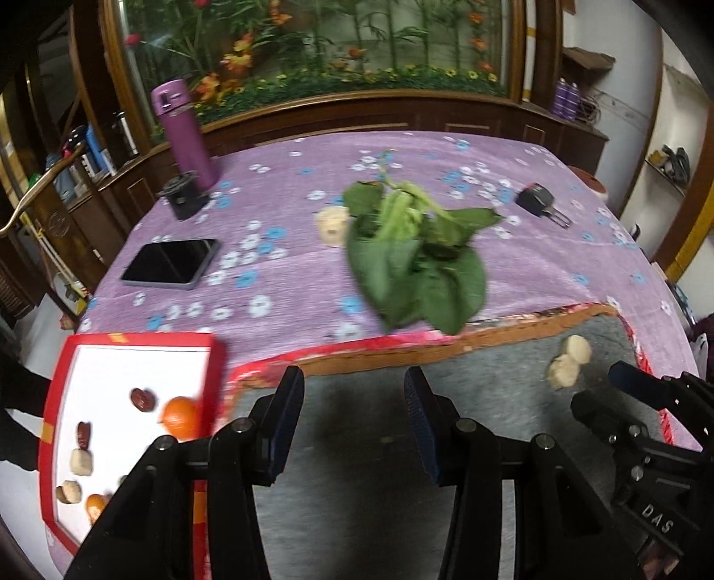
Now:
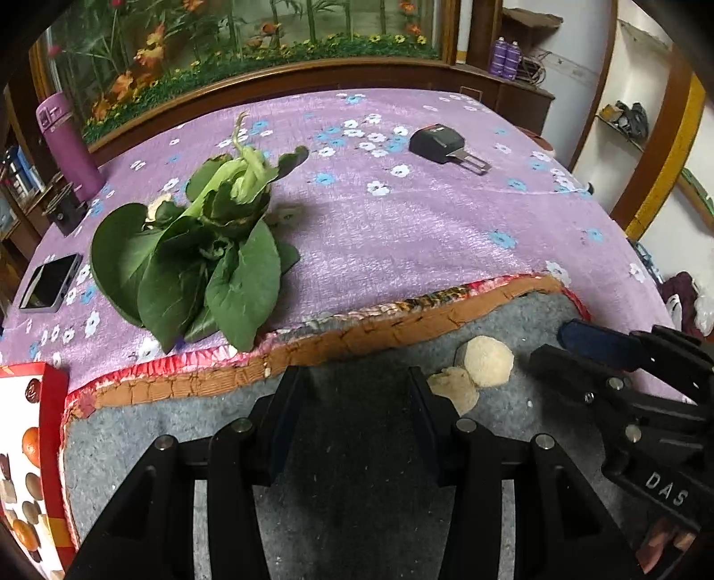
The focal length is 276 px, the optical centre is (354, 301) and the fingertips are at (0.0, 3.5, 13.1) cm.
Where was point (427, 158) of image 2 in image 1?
[529, 211]
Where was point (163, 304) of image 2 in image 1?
[402, 296]
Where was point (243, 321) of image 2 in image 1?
[451, 315]
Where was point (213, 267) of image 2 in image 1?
[419, 275]
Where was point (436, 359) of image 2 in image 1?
[554, 347]
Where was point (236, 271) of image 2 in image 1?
[441, 280]
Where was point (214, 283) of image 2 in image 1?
[426, 286]
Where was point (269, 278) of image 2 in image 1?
[477, 289]
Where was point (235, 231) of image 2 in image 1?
[455, 255]
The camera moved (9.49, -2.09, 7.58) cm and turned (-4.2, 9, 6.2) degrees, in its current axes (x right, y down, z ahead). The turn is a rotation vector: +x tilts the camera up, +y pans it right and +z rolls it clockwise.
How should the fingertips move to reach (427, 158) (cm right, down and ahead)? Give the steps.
In image 1: (529, 211)
Lens distortion: too large to triangulate
Estimated depth ≈ 24.3 cm
Right of the camera ≈ 7.4 cm
Down from the camera ≈ -14.4 cm
Offset = (right, down, depth) - fingertips = (7.4, -14.4, 24.3) - (0.0, 3.5, 13.1) = (7.4, -17.9, 11.2) cm
Between the fingers? no
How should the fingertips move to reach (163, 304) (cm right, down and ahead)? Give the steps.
In image 1: (402, 296)
Lens distortion: too large to triangulate
Estimated depth ≈ 11.1 cm
Right of the camera ≈ -9.3 cm
Down from the camera ≈ 0.1 cm
Offset = (right, down, depth) - fingertips = (-9.3, 0.1, 11.1) - (0.0, 3.5, 13.1) = (-9.3, -3.4, -2.0) cm
Between the fingers? no
